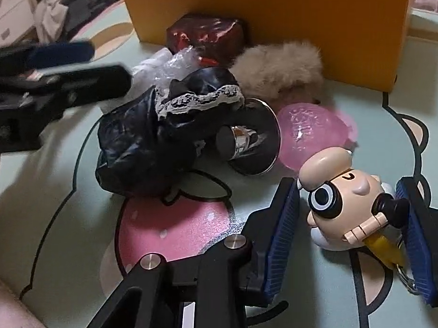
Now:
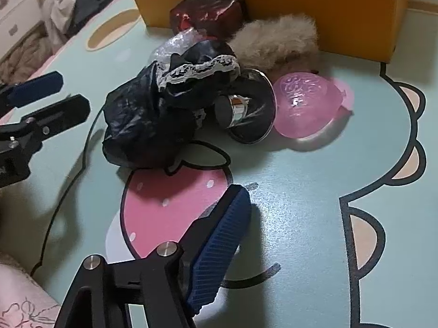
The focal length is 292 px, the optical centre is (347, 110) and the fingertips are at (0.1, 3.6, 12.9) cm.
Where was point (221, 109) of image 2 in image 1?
[223, 139]
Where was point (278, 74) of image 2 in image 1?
[282, 103]
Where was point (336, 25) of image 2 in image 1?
[340, 53]
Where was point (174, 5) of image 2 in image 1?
[171, 23]
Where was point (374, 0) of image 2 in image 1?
[379, 31]
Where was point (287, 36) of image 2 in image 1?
[292, 65]
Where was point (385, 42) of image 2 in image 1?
[388, 72]
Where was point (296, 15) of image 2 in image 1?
[300, 42]
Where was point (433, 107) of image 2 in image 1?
[436, 140]
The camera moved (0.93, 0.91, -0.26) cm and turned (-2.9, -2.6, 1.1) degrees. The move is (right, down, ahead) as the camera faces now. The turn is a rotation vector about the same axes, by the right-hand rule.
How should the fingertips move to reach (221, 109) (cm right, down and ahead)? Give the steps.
Same point in image 1: (223, 139)
Lens distortion: small
Corrected for the turn = (223, 139) rotated by (2.9, 2.6, -1.1) degrees = (239, 126)
Disparity in x = 239 - 221 = 18 px
Pixels from centre = 239 - 347 = -108 px
Depth = (focal length * move right - pixels from centre * move ahead) / disparity = (292 * 0.93 - (-108) * (-0.26)) / 18 = (271.56 - 28.08) / 18 = 243.48 / 18 = 13.5 cm
Right of the camera: about -6.3 cm
Down from the camera: about -0.1 cm
From the fingertips = (right, down, depth) - fingertips = (-6.3, -0.1, 13.5) - (0.1, 3.6, 12.9) = (-6.4, -3.7, 0.6) cm
Between the fingers? no
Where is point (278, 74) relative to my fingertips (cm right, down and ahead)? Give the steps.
Same point in image 1: (282, 103)
Lens distortion: small
Corrected for the turn = (282, 103) rotated by (2.9, 2.6, -1.1) degrees = (295, 89)
Disparity in x = 295 - 278 = 17 px
Pixels from centre = 295 - 347 = -52 px
Depth = (focal length * move right - pixels from centre * move ahead) / disparity = (292 * 0.93 - (-52) * (-0.26)) / 17 = (271.56 - 13.52) / 17 = 258.04 / 17 = 15.2 cm
Right of the camera = (x - centre x) * depth / focal length = (278 - 347) * 15.2 / 292 = -3.6 cm
Down from the camera = (y - centre y) * depth / focal length = (74 - 110) * 15.2 / 292 = -1.9 cm
From the fingertips = (right, down, depth) - fingertips = (-3.6, -1.9, 15.2) - (0.1, 3.6, 12.9) = (-3.7, -5.5, 2.3) cm
Between the fingers? no
